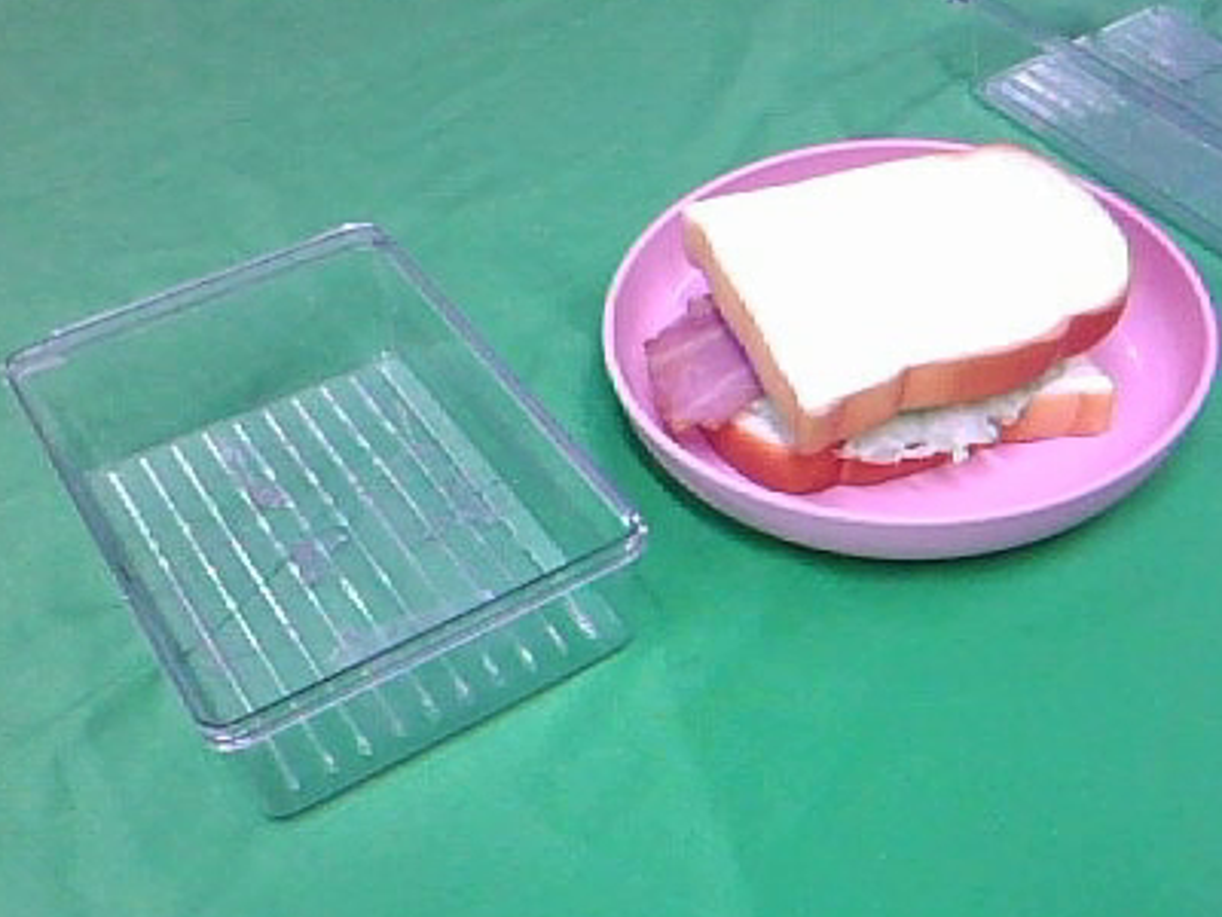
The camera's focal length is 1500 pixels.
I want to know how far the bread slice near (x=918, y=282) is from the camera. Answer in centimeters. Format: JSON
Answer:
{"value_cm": 50.0}
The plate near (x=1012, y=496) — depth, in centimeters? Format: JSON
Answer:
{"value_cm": 49.9}
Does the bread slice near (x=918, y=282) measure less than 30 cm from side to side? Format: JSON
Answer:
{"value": true}
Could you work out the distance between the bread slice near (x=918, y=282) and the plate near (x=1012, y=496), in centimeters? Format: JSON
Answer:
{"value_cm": 7.8}
